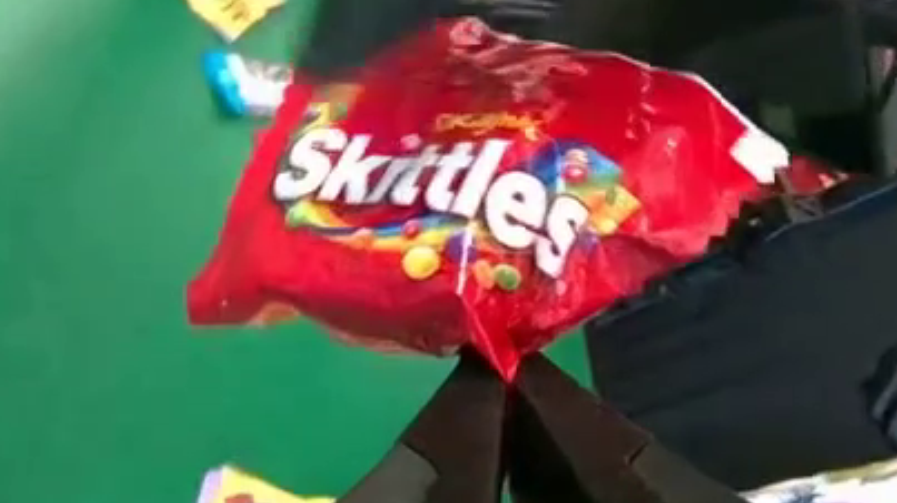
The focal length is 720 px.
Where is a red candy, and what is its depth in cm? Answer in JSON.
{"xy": [553, 154], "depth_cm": 10.8}
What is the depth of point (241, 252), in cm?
12.3
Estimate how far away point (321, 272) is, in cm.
11.2
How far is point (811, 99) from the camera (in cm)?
13.5
